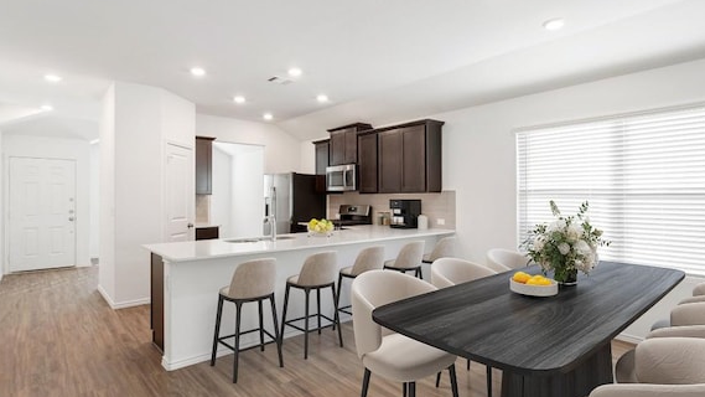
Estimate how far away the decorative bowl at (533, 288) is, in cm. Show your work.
Endpoints: (509, 287), (558, 289)
Physical size ≈ 27.5 cm
Size in the image = √((558 - 509)² + (289 - 287)²) = 49 px
Focal length ≈ 390 px
Depth = focal length × physical size / size in the image = 390 × 27.5 / 49 = 218.9 cm
